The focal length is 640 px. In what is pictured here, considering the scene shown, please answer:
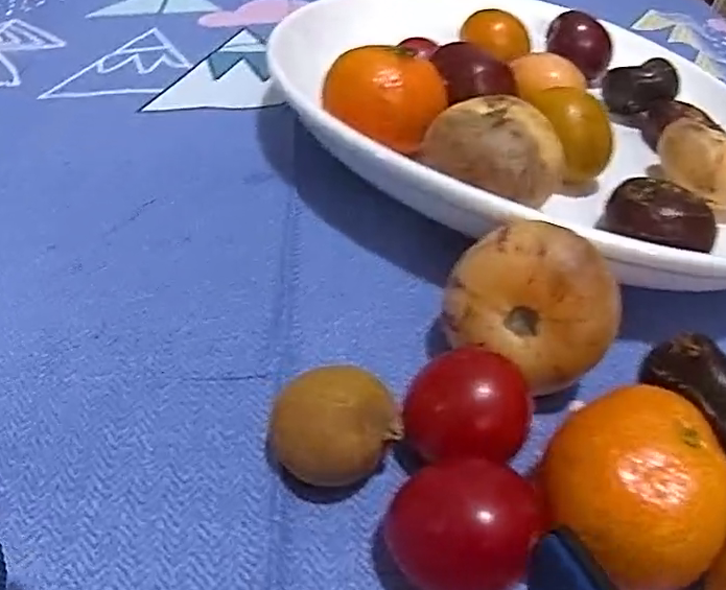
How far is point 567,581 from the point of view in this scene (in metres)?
0.10

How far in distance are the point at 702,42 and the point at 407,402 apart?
0.49 meters

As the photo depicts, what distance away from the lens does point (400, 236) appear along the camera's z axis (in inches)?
8.66

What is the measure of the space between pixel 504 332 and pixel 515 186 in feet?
0.18

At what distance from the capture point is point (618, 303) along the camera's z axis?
6.20 inches

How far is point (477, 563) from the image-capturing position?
4.48 inches

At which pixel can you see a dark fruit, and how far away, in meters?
(703,391), 0.140 meters

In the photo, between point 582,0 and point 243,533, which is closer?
point 243,533

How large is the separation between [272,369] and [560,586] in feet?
0.32

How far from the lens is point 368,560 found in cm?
13.3

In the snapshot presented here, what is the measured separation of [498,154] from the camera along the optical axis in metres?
0.19

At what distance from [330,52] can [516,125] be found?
0.428ft

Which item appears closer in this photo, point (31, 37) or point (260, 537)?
point (260, 537)

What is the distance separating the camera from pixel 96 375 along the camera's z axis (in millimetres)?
162

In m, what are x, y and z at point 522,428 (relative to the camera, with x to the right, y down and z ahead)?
(0.037, 0.029, 0.141)

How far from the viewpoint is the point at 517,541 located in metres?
0.12

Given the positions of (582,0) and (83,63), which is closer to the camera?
(83,63)

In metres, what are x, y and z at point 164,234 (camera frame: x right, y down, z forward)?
(-0.066, -0.021, 0.209)
